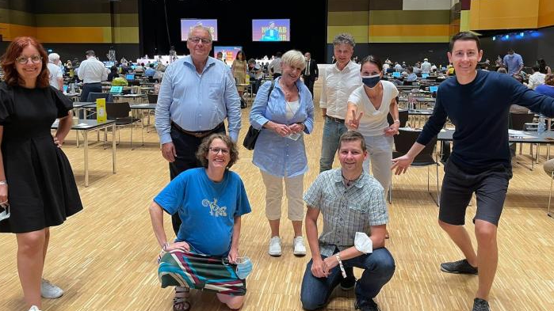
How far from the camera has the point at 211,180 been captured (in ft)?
10.1

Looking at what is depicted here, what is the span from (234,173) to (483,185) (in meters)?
1.44

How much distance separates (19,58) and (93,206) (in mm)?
2854

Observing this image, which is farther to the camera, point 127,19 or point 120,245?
point 127,19

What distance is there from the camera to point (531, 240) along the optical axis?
439 cm

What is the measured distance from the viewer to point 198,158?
311 centimetres

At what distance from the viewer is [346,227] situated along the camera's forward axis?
3020 millimetres

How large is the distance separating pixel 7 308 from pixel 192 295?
3.51 feet

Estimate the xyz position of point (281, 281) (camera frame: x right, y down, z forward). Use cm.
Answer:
(3, 84, 350)

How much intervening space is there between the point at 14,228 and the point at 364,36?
22.2m

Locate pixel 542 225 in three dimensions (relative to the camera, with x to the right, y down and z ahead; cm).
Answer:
(245, 64, 483)

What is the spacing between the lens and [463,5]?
19472 millimetres

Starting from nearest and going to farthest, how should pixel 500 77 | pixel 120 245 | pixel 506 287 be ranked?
pixel 500 77 → pixel 506 287 → pixel 120 245

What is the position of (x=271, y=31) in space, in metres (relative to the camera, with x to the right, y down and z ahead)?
(-0.27, -6.16, 25.79)

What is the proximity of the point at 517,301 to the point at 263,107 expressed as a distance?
2.09 meters

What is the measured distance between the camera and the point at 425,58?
76.3 feet

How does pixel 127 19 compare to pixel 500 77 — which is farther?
pixel 127 19

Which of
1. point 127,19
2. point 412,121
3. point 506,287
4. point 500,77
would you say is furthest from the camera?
point 127,19

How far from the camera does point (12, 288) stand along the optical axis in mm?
3324

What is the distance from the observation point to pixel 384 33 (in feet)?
76.2

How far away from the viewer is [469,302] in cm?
319

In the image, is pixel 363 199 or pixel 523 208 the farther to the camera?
pixel 523 208

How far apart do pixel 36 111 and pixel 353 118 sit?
1.97 m
